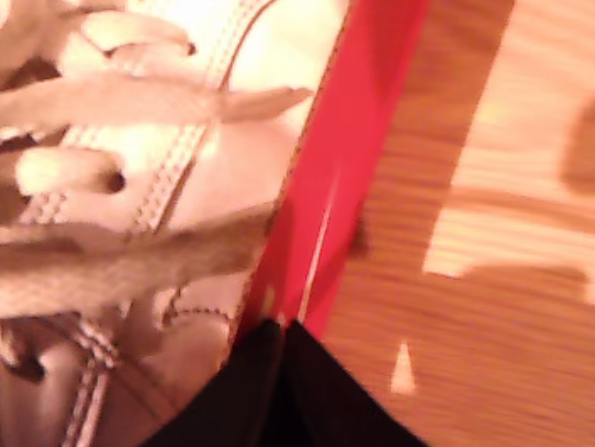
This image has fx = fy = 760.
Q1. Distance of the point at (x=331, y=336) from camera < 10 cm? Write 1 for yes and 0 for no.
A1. 0

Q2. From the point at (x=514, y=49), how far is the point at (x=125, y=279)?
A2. 12 cm

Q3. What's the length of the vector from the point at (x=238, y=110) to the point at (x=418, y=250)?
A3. 7 cm

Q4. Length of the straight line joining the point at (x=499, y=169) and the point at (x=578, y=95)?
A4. 3 cm

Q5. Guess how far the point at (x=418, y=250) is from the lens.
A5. 20 cm

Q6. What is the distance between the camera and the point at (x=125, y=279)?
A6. 13 cm

